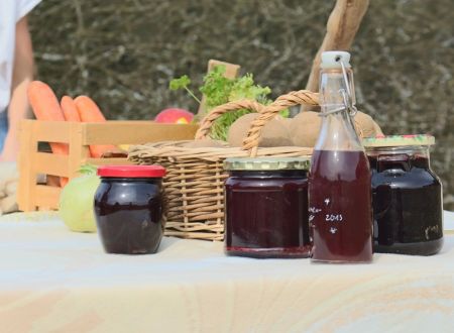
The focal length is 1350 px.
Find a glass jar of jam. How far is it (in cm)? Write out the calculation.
Position in the image: (405, 196)
Opposite edges: (395, 135), (415, 254)
Span in pixels = sqrt((415 - 395)**2 + (254 - 135)**2) = 121 px
Actual span ~ 11.8 cm
Depth = focal length * actual span / span in pixels = 1350 * 11.8 / 121 = 131.7 cm
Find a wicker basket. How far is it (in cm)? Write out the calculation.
Position in the image: (208, 169)
Opposite edges: (165, 225), (303, 90)
Span in pixels = sqrt((303 - 165)**2 + (225 - 90)**2) = 193 px
Actual span ~ 20.7 cm
Depth = focal length * actual span / span in pixels = 1350 * 20.7 / 193 = 144.8 cm
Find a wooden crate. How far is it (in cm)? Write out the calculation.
Position in the image: (78, 152)
Opposite edges: (19, 171), (193, 124)
Span in pixels = sqrt((193 - 19)**2 + (171 - 124)**2) = 180 px
Actual span ~ 24.1 cm
Depth = focal length * actual span / span in pixels = 1350 * 24.1 / 180 = 180.8 cm
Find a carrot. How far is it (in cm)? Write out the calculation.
Position in the image: (46, 111)
Opposite edges: (36, 81), (67, 182)
Span in pixels = sqrt((67 - 36)**2 + (182 - 81)**2) = 106 px
Actual span ~ 15.0 cm
Depth = focal length * actual span / span in pixels = 1350 * 15.0 / 106 = 191.0 cm
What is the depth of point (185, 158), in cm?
143.6
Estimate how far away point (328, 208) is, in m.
1.269
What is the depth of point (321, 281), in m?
1.241
